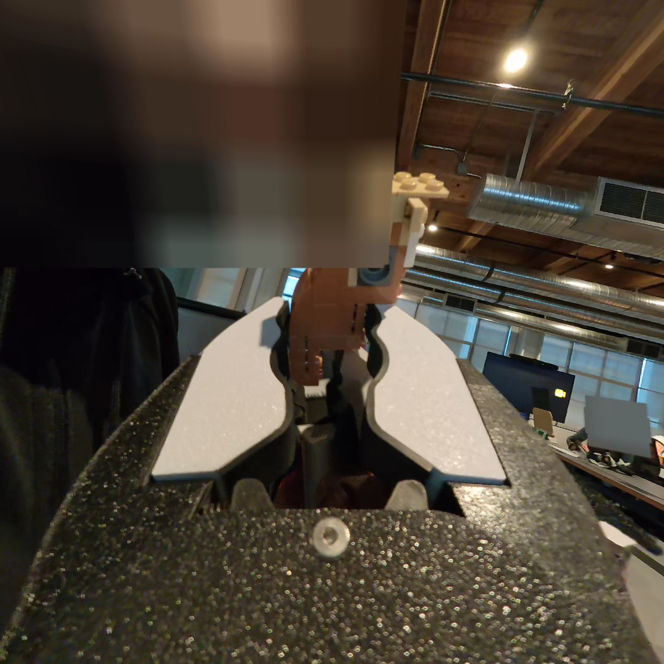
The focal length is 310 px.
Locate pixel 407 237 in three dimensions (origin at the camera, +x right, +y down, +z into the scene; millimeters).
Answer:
(24, -30, 98)

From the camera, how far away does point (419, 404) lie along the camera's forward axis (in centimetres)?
7.9

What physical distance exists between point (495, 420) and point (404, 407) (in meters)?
0.022

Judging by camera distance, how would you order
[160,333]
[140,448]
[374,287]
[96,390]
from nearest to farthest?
[140,448], [374,287], [96,390], [160,333]

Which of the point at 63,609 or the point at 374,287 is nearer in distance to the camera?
the point at 63,609

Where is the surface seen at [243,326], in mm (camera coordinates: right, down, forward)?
(-30, -2, 105)

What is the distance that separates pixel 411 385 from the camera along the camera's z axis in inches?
3.32

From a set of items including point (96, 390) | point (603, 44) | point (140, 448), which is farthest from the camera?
point (603, 44)

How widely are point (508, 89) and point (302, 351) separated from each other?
98.69 inches

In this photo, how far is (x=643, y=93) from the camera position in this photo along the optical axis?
222.7 cm

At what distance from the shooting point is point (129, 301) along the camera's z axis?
0.253 m

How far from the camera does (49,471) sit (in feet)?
0.565

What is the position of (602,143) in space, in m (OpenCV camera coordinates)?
(2.392, -1.670, 2.714)

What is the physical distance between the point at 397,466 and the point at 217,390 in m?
0.048

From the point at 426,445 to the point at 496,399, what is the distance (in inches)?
1.01

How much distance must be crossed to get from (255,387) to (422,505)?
4.7 cm

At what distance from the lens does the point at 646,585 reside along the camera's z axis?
523 mm

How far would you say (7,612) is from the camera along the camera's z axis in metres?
0.142

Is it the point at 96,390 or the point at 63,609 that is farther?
the point at 96,390

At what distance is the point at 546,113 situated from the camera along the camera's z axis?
257.6 cm

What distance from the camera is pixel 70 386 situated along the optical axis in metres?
0.193

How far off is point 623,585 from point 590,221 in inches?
129.72

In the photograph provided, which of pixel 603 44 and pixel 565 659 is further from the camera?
pixel 603 44
